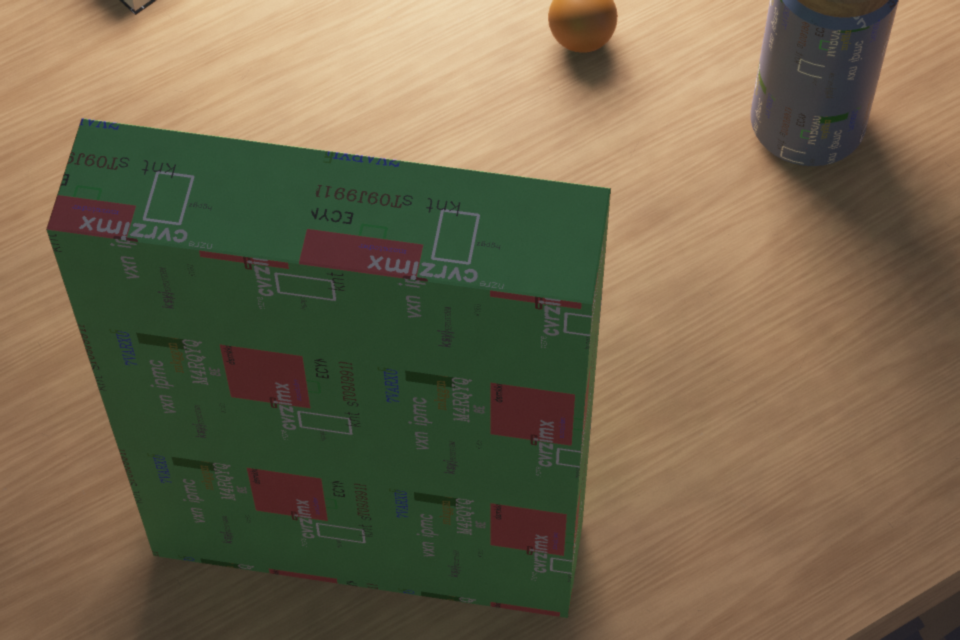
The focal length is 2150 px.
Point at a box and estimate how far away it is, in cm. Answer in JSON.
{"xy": [341, 358], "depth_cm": 86.7}
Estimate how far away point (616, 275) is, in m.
1.160
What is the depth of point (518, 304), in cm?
80.8
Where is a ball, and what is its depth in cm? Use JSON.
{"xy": [582, 23], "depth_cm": 120.6}
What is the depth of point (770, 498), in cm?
109.2
